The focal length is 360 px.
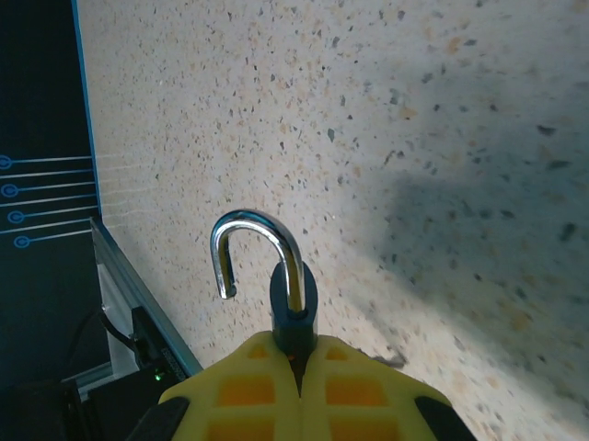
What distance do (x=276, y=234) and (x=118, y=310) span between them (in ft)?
1.537

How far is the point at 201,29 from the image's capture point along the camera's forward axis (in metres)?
0.178

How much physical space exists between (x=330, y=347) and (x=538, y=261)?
5.1cm

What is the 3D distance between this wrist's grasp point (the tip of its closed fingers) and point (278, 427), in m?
0.038

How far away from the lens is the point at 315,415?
0.191 ft

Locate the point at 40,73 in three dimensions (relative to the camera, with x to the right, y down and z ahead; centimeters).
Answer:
(-30.6, -18.2, 42.7)

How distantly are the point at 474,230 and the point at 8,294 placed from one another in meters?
0.606

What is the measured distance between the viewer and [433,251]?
0.101 metres

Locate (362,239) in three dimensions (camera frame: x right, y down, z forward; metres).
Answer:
(0.022, 0.005, 0.121)

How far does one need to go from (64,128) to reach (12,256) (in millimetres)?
188

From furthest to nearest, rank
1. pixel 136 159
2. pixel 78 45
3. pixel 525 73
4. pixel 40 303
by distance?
pixel 40 303
pixel 78 45
pixel 136 159
pixel 525 73

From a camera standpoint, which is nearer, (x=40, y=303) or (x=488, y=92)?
(x=488, y=92)

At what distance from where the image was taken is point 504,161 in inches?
3.23

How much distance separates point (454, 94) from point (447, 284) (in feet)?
0.164

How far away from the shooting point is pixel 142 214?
0.317m

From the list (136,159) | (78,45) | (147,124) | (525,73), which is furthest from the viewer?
(78,45)

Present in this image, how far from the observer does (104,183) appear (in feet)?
1.351

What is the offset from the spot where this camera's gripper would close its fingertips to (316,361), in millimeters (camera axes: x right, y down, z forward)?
(3, -5, -16)

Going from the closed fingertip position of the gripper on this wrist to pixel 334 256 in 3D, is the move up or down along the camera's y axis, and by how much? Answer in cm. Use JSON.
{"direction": "up", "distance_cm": 2.3}

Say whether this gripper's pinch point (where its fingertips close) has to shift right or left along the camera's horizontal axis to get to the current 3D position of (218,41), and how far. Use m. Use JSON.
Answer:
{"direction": "left", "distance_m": 0.038}

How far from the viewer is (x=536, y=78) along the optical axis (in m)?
0.075

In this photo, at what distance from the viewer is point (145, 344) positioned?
0.350m

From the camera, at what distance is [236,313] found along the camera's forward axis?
205 mm

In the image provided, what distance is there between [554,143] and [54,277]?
61.2cm

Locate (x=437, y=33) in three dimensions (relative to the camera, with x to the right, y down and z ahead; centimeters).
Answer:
(3.5, -4.7, 8.9)

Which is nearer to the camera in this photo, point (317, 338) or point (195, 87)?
point (317, 338)

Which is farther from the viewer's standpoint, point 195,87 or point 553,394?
point 195,87
